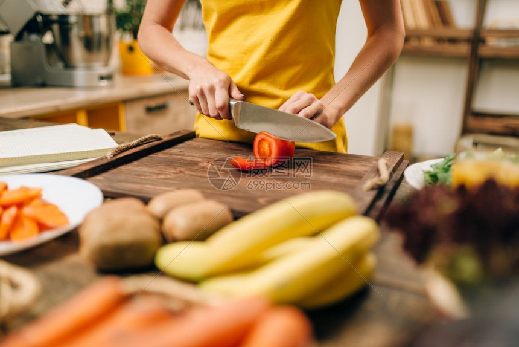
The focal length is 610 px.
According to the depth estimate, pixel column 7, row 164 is 849 mm from the camera.
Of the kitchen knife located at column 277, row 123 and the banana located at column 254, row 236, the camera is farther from the kitchen knife.
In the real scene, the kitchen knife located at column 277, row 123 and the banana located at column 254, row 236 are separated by 355 mm, point to point.
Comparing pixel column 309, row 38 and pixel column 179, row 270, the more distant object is pixel column 309, row 38.
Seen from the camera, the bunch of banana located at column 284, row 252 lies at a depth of 565 mm.
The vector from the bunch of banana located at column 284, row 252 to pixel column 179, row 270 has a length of 101 mm.
